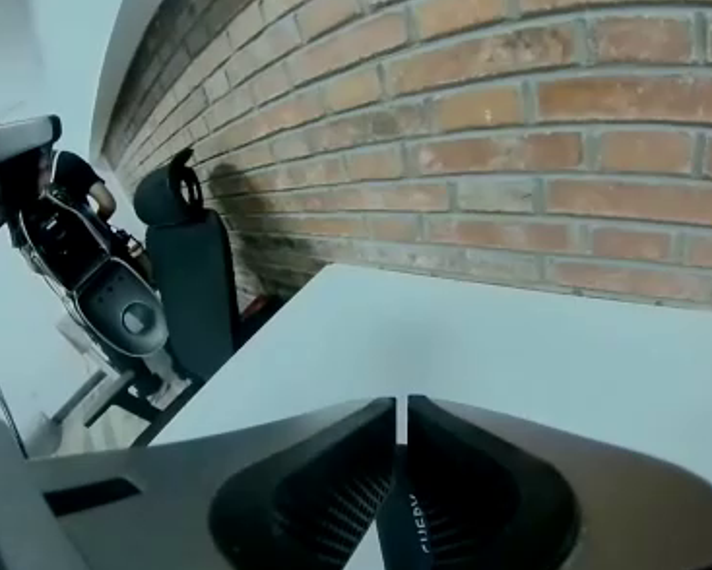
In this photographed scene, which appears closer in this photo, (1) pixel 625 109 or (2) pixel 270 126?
(1) pixel 625 109

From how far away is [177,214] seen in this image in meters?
0.66

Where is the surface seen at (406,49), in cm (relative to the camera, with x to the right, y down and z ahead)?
(5.3, -28.9, 29.0)

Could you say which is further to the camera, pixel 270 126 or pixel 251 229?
pixel 251 229

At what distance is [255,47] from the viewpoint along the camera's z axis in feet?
1.38

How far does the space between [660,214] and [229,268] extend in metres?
0.73

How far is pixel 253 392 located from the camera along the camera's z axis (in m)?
0.45

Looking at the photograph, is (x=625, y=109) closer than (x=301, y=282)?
Yes

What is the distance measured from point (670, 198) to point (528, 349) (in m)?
0.26

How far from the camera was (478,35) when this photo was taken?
0.23 m

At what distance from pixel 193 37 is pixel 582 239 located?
847 mm

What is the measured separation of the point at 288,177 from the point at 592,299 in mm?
608

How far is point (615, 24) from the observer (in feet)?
0.47

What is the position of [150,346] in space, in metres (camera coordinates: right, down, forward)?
(-0.956, 0.292, 1.255)

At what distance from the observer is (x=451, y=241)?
447 mm

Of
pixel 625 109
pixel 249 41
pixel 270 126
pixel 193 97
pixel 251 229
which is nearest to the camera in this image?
pixel 625 109

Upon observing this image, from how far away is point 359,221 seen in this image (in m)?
0.55

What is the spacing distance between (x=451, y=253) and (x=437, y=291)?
0.07 metres

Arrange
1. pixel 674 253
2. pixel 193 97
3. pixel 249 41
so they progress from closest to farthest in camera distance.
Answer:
pixel 674 253, pixel 249 41, pixel 193 97

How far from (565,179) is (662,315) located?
24.1 cm

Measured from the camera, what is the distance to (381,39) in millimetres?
299

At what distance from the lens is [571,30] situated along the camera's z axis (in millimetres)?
173

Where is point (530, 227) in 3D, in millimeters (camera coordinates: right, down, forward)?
(233, -75, 344)
